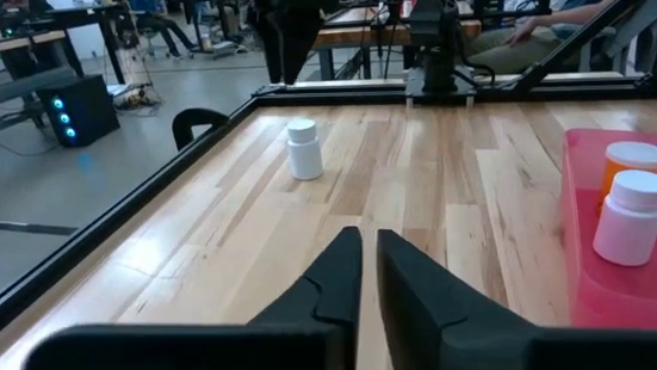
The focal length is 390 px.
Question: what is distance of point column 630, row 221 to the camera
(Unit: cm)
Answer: It's 29.2 cm away.

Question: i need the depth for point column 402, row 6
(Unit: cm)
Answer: It's roughly 173.5 cm from the lens.

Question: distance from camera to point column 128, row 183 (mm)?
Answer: Depth: 2502 mm.

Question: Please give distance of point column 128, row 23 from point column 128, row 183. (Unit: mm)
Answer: Around 2593 mm, point to point.

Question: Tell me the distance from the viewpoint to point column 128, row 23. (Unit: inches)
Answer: Looks like 165.5 in.

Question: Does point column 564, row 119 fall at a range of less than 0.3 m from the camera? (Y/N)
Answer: N

